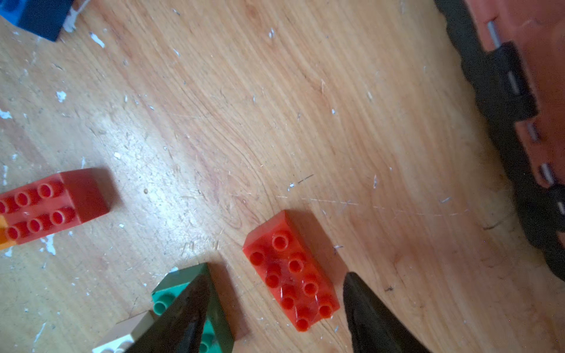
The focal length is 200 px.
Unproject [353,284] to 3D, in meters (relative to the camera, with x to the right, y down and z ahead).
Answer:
(0.033, 0.045, 0.086)

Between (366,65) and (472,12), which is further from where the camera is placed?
(366,65)

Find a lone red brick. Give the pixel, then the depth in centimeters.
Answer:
(291, 271), 11.7 centimeters

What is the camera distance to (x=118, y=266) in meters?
0.150

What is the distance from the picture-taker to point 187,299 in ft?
0.248

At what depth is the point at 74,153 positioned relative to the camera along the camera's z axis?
0.141 meters

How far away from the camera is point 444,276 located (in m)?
0.139

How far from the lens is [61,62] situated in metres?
0.134

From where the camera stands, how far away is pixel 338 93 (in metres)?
0.128

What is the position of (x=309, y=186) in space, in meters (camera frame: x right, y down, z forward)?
(0.022, 0.009, 0.136)

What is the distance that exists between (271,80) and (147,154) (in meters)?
0.098

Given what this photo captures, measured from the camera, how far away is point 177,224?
0.470ft

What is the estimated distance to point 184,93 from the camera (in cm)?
13.2

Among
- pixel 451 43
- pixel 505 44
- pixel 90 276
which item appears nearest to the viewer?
pixel 505 44

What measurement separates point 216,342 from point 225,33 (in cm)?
18.9

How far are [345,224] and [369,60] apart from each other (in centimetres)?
10.1

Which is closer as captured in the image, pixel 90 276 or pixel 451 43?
pixel 451 43

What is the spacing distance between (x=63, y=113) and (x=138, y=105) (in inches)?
2.19
